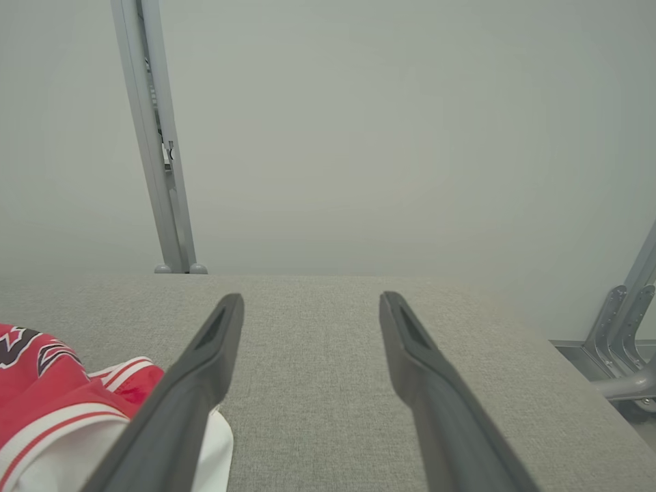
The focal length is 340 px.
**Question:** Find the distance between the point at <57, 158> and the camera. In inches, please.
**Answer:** Roughly 25.1 in.

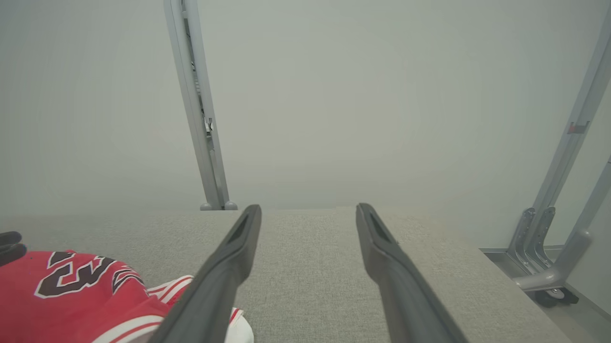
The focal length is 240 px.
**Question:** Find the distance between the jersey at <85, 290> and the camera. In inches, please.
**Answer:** Roughly 8.5 in.

